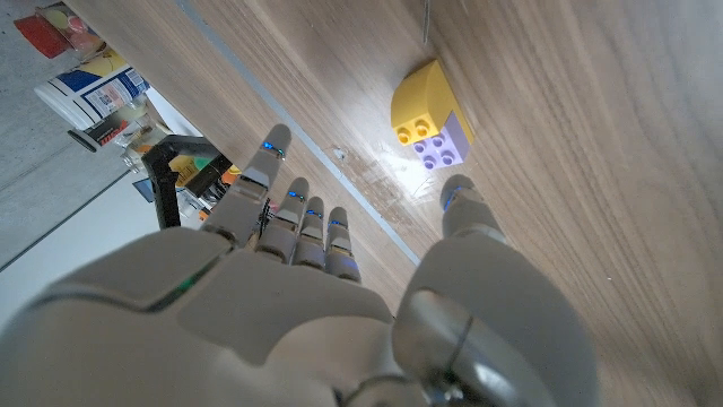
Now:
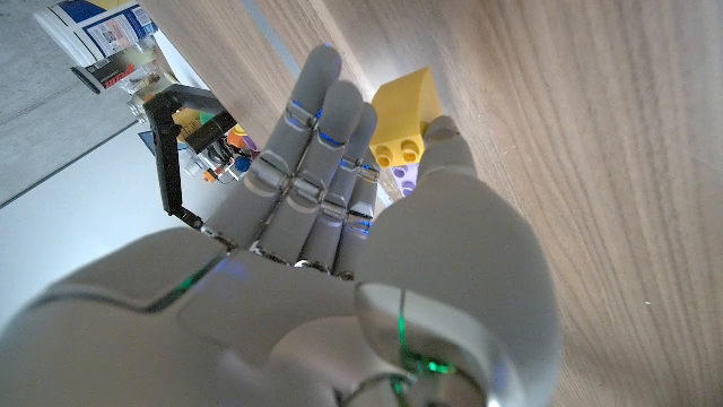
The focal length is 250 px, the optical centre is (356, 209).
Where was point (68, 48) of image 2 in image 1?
[67, 115]
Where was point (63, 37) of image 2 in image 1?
[62, 106]
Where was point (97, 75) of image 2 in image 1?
[94, 134]
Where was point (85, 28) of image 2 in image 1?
[83, 96]
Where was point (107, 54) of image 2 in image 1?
[104, 116]
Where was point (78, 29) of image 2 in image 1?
[77, 97]
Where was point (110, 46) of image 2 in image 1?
[106, 108]
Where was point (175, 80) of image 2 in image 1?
[168, 130]
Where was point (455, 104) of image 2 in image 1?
hidden
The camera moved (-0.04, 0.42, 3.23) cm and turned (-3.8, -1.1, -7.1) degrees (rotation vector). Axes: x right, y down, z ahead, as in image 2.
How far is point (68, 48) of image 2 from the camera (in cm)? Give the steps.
Same point in image 1: (67, 115)
Lens distortion: small, but non-square pixels can throw off triangulation
Depth ≈ 56.0 cm
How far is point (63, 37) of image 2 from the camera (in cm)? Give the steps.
Same point in image 1: (62, 106)
Lens distortion: small, but non-square pixels can throw off triangulation
Depth ≈ 54.5 cm
